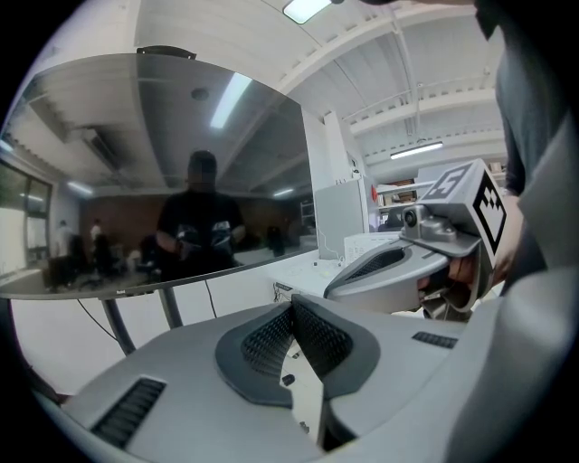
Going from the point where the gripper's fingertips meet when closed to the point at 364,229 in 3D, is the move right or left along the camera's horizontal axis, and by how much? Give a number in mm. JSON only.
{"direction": "right", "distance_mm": 628}

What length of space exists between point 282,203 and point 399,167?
4277 millimetres

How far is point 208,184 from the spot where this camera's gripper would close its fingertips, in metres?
0.322

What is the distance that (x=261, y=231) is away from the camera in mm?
387

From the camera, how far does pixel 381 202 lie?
3.425 m

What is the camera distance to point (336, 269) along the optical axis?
3.171ft

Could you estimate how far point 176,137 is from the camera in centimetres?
23.4

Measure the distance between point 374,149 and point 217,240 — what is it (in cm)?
408.5

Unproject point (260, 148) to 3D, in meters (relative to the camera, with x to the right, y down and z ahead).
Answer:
(-0.097, -0.256, 0.391)

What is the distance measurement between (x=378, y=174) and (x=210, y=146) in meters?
4.400

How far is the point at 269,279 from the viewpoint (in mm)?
981

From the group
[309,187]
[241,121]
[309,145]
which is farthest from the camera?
[309,145]

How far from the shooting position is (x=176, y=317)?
0.323 meters

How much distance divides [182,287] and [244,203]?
648 millimetres

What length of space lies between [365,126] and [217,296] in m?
3.217

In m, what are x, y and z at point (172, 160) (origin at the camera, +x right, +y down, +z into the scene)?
(-0.272, -0.159, 0.235)

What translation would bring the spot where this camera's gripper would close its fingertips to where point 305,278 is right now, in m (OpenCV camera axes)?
(0.088, 0.272, 0.748)

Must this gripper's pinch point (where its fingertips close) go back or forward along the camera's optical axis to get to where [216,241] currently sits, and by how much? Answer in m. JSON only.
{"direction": "forward", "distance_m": 0.196}

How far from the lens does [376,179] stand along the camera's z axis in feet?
11.952

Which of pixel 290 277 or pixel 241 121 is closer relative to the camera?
pixel 241 121

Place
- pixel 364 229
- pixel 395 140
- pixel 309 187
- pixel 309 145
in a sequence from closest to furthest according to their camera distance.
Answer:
pixel 309 187 → pixel 364 229 → pixel 309 145 → pixel 395 140

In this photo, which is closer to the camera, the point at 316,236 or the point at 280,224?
the point at 280,224

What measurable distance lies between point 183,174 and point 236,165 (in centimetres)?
14.1

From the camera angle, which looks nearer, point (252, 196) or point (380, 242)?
point (252, 196)

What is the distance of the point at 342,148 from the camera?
1.788m

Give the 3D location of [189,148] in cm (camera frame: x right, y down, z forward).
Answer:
(-24.7, -19.7, 25.9)

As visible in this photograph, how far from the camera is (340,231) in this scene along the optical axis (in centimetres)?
126.5
